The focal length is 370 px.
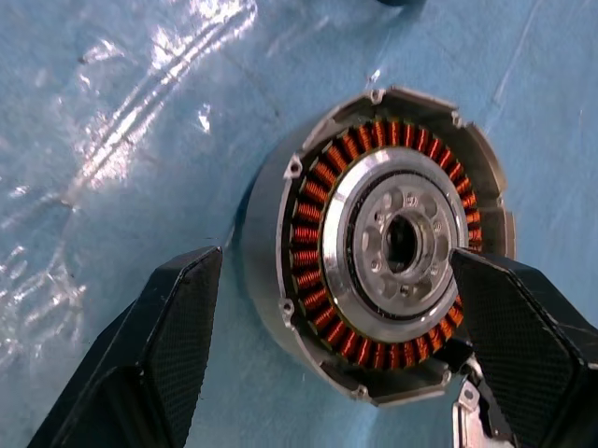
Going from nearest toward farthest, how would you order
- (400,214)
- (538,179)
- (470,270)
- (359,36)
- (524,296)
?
(524,296), (470,270), (400,214), (359,36), (538,179)

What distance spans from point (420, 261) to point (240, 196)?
6.5 centimetres

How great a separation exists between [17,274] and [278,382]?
90mm

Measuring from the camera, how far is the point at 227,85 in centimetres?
12.9

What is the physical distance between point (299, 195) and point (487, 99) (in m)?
0.154

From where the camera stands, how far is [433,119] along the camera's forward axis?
0.453 ft

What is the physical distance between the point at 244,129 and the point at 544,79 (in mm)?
224

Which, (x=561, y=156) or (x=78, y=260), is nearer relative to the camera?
(x=78, y=260)

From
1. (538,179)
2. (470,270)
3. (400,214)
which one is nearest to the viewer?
(470,270)

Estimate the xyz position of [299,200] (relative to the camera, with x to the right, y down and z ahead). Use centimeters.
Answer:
(0.2, -0.7, 11.6)

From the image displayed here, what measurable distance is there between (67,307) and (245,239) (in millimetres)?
55

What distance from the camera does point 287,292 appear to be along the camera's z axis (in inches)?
4.42

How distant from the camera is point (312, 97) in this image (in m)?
0.145

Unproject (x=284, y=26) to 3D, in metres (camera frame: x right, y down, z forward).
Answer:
(-0.004, -0.075, 0.140)

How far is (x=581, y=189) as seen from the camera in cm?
26.8

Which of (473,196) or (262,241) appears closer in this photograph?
(262,241)

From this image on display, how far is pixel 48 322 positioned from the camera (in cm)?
10.2

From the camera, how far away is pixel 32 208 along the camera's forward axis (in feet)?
0.333

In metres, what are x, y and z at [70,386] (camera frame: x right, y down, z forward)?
(-0.034, 0.025, 0.056)

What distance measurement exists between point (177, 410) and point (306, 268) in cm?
5.4

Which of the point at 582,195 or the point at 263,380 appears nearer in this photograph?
the point at 263,380

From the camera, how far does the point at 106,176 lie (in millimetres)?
110

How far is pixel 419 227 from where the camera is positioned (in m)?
0.126
